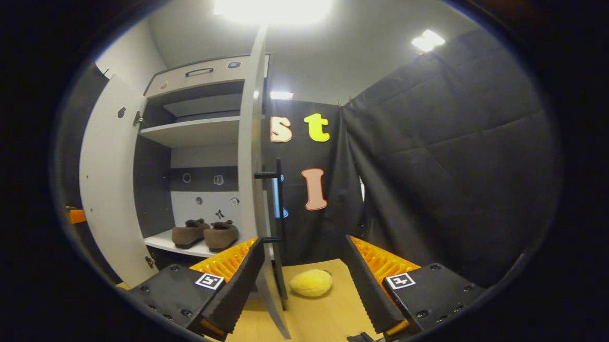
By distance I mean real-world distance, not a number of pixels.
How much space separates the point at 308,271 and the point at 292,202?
1.982 feet

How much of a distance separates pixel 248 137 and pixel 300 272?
0.95 metres

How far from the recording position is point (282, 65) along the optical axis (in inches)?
52.17

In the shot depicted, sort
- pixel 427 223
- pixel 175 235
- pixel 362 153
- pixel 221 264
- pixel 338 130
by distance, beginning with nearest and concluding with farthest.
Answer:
pixel 221 264
pixel 175 235
pixel 427 223
pixel 362 153
pixel 338 130

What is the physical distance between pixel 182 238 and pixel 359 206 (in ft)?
3.78

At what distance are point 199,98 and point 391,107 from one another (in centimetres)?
104.4

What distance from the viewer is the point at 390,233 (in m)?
0.86

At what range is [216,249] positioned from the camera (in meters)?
0.39

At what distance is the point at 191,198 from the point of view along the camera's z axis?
2.097 feet

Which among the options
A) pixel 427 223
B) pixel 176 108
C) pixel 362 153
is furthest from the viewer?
pixel 362 153

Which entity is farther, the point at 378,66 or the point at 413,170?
the point at 378,66

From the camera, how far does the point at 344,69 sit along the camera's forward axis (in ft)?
4.60

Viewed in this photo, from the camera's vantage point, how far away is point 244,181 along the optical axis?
0.18 metres

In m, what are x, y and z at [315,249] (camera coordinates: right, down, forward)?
(0.084, 0.703, 1.178)

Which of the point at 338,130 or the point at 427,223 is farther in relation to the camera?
the point at 338,130

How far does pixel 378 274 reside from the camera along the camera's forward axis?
0.08 m

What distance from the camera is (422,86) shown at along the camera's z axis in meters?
0.63

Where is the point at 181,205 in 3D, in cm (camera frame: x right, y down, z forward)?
(-59.0, 19.0, 62.4)

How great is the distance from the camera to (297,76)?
1.35 meters

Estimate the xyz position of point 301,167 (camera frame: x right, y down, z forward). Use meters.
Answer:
(-0.025, -0.028, 1.239)

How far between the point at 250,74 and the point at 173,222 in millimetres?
820

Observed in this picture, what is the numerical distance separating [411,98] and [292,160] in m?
0.94

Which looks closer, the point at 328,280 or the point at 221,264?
the point at 221,264
